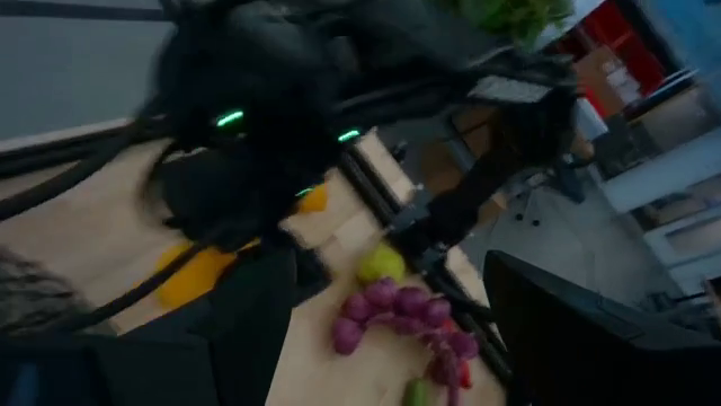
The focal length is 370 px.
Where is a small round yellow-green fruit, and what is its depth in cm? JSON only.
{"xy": [382, 265], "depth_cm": 57.2}
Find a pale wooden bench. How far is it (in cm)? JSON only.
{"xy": [114, 241], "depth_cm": 39.0}
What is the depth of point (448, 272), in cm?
75.7
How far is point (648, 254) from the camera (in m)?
5.573
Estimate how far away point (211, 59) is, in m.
0.175
